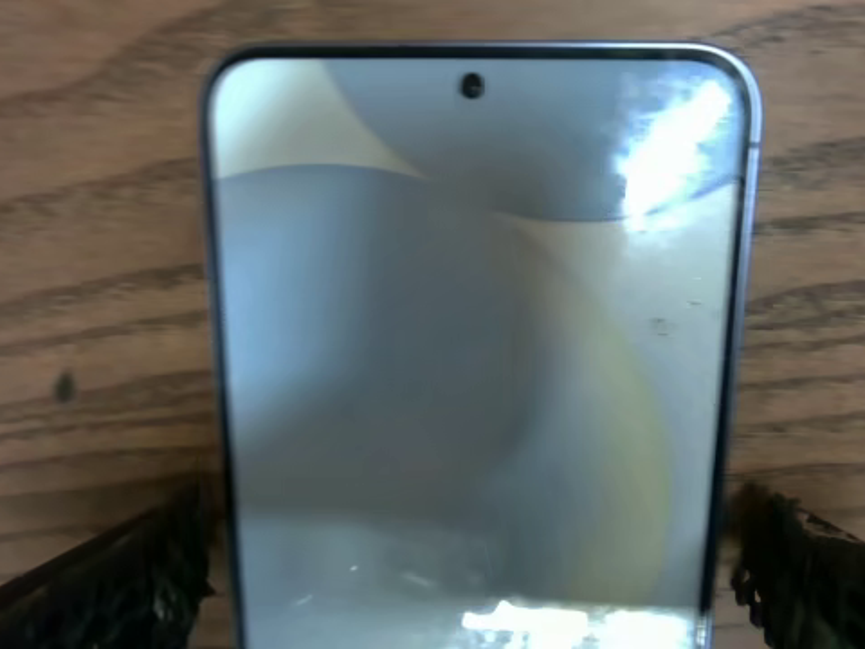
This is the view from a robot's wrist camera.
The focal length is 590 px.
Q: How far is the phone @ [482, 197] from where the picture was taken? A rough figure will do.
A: ~8cm.
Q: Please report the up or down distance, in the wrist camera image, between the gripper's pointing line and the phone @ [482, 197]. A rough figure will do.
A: 5cm up.
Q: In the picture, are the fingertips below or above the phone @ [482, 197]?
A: Below.
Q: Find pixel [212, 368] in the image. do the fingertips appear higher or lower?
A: Lower.
